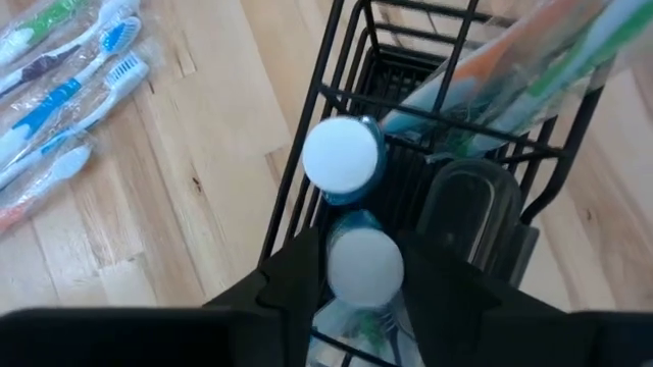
the toothbrush at <42, 64> approach depth from the fingertips (m): 0.157
wrist-cam TCP alignment to the toothbrush at <42, 64> (m; use signs: + is right and up): [-0.217, +0.053]
